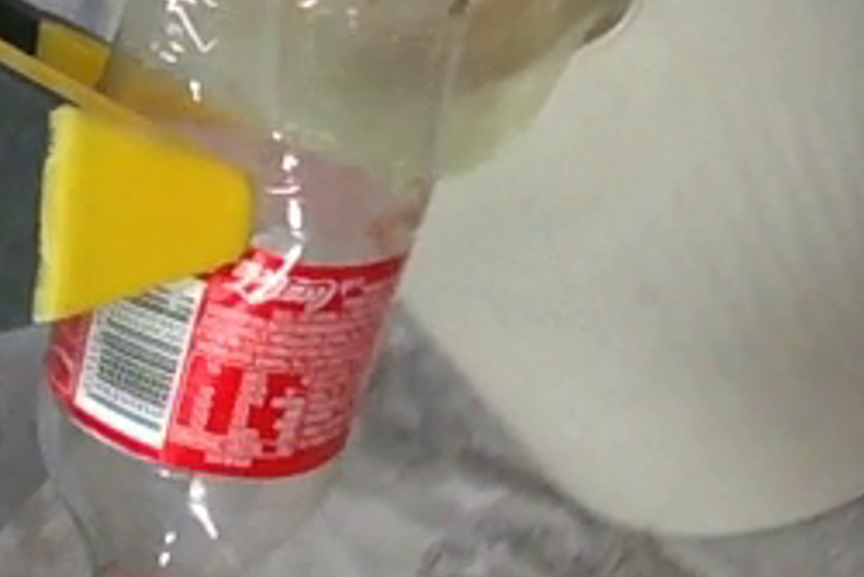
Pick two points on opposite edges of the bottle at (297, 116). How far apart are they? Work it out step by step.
Real span ≈ 6.1 cm
Opposite edges: (106, 78), (435, 144)
Span in pixels = sqrt((435 - 106)^2 + (144 - 78)^2) = 336 px
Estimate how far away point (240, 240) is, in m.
0.23
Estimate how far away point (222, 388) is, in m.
0.24
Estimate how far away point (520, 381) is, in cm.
50.4
